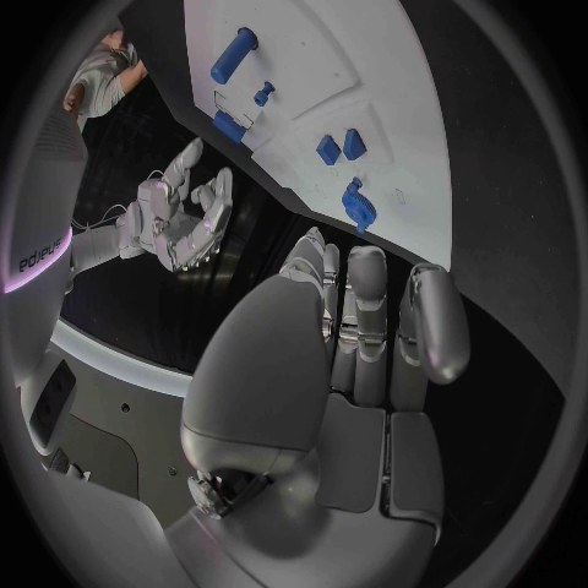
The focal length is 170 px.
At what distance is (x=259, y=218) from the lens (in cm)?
89.8

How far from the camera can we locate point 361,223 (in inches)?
9.71

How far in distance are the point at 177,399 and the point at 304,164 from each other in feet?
4.953

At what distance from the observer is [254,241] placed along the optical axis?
37.50 inches

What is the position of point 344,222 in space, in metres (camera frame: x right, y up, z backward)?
(0.115, 0.138, -0.360)

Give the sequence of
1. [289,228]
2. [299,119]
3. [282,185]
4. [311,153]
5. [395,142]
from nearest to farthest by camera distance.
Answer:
[395,142], [299,119], [311,153], [282,185], [289,228]

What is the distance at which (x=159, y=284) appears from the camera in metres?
0.829

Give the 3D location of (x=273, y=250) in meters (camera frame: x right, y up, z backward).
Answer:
(-0.138, 0.220, -0.981)

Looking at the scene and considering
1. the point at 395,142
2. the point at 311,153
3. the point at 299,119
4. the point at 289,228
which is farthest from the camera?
the point at 289,228

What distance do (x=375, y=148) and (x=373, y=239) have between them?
234mm

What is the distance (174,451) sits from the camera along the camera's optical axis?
0.779 m

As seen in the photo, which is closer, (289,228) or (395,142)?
(395,142)

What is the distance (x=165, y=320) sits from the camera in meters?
0.942

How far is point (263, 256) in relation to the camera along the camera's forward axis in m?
1.021

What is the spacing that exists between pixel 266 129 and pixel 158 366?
1499 mm

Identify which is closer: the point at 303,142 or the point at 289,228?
the point at 303,142

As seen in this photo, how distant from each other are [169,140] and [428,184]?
106.1 cm

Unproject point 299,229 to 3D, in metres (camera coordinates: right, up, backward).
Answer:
(0.017, 0.282, -0.848)

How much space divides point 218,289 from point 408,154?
1.099m

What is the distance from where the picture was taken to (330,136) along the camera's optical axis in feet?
0.464

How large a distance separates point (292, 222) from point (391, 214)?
2.438ft

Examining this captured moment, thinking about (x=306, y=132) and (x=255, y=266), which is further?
(x=255, y=266)

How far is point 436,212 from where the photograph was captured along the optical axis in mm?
128
